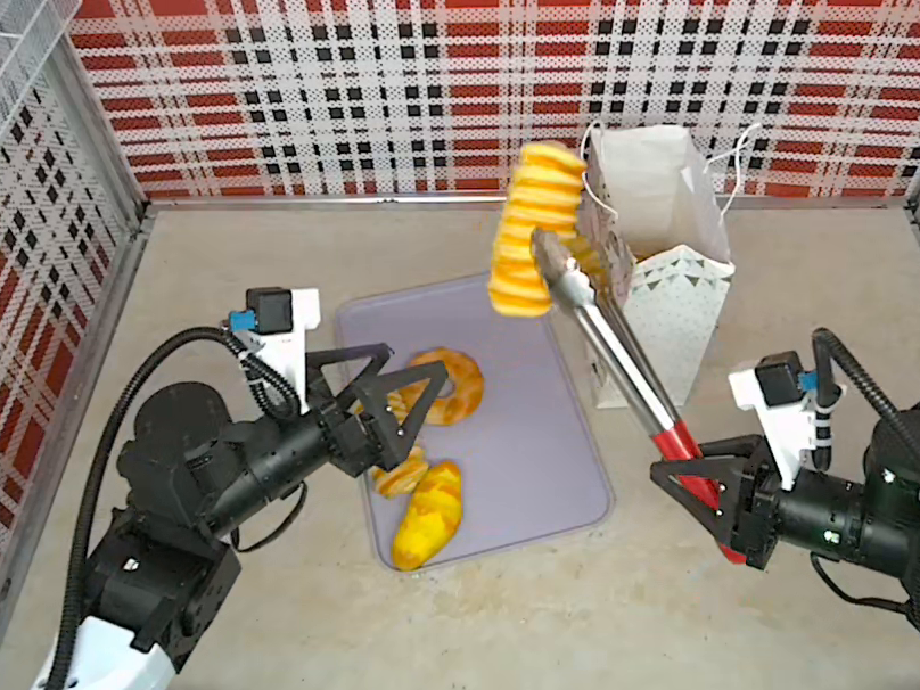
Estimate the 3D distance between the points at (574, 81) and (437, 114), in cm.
19.6
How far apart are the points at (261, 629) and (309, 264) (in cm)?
49.4
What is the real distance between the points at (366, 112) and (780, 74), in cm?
56.9
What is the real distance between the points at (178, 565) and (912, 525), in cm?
47.4
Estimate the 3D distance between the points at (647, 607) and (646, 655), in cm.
4.6
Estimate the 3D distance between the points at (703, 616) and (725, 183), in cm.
66.4
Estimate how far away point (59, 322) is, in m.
1.088
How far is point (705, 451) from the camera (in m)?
0.657
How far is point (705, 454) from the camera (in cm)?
65.6
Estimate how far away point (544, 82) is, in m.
1.136
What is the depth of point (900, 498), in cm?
53.0
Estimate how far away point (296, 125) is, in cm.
118.7
